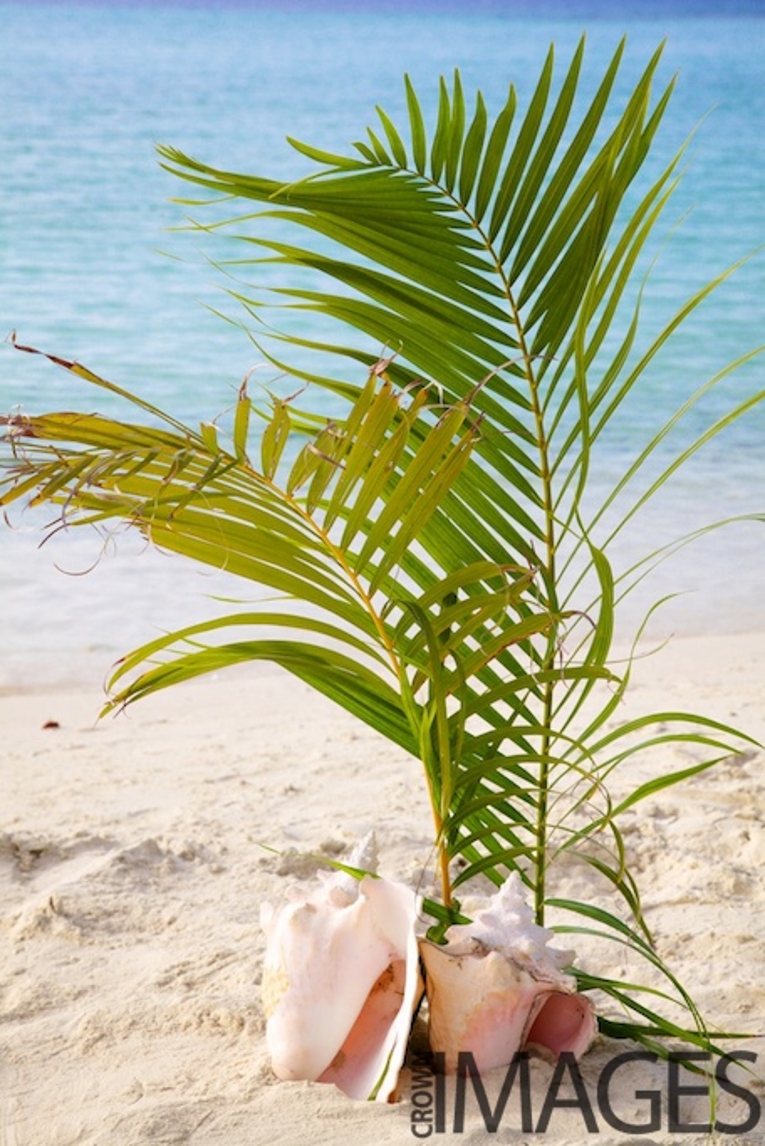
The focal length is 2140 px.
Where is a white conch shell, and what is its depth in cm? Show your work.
Position in the image: (343, 982)
Edge pixels: (336, 1083), (363, 841)
Apparent size = √((363 - 336)² + (1083 - 841)²) = 244 px
Physical size ≈ 19.5 cm
Depth = focal length · physical size / apparent size = 2140 · 19.5 / 244 = 171.0 cm
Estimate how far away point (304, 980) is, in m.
1.71
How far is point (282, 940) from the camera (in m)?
1.72
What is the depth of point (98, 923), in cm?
211.8
